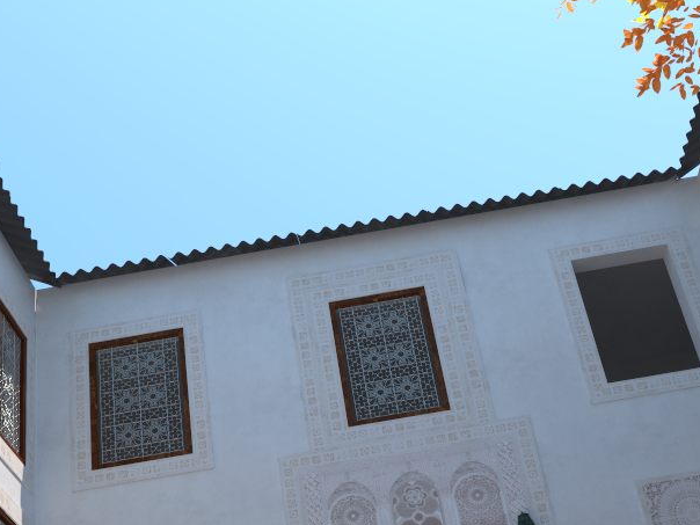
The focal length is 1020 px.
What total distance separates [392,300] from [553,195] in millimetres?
1393

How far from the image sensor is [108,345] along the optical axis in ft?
22.5

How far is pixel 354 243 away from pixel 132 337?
5.38 feet

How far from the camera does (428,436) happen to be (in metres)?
6.17

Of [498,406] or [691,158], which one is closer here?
[498,406]

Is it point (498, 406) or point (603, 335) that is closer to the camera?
point (498, 406)

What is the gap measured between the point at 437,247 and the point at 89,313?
2412mm

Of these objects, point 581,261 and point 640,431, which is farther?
point 581,261

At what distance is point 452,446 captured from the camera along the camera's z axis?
6108 millimetres

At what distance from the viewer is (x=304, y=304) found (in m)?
6.89

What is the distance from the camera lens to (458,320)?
6.69 meters

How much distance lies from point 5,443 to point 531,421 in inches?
124

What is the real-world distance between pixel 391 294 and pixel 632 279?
7.49 ft

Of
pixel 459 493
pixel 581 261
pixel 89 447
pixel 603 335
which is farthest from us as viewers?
pixel 603 335

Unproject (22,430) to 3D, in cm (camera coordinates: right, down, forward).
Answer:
(-204, 103, 625)

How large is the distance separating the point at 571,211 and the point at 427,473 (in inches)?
87.7

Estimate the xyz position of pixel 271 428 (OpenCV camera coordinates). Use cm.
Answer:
(-49, 102, 632)

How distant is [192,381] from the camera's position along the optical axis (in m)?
6.59

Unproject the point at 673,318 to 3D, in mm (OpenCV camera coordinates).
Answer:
(2712, 459, 8586)

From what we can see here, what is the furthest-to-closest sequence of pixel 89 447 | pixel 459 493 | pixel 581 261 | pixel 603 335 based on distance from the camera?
pixel 603 335
pixel 581 261
pixel 89 447
pixel 459 493

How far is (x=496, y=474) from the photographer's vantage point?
235 inches

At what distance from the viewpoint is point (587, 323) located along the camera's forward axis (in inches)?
259

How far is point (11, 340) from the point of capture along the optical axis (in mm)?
6477
